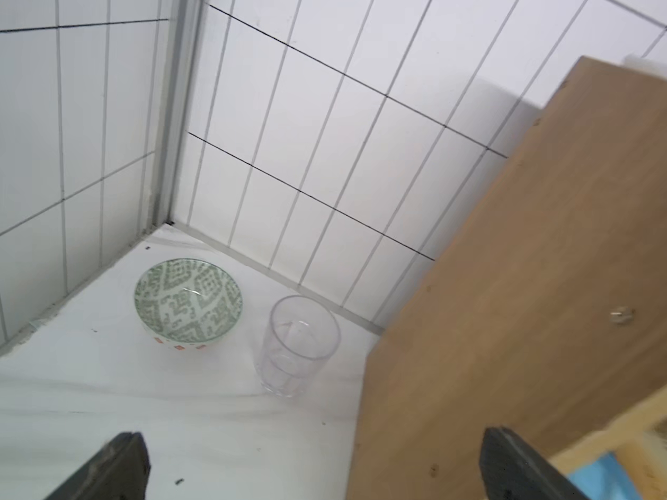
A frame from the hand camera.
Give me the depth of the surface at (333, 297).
The surface at (333, 297) sits about 23.2 inches away.

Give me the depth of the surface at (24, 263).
The surface at (24, 263) sits about 13.6 inches away.

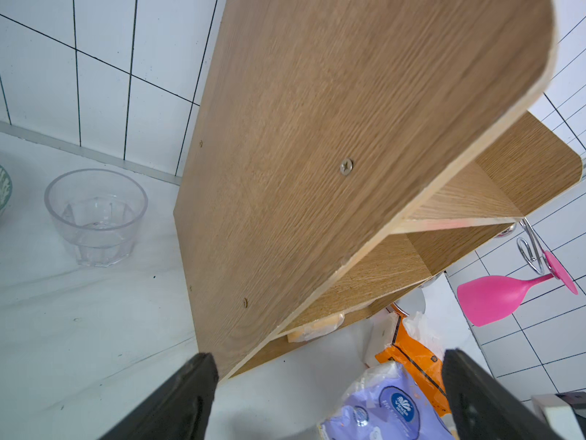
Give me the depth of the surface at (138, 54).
The surface at (138, 54) sits about 14.1 inches away.

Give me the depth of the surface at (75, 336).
The surface at (75, 336) sits about 11.5 inches away.

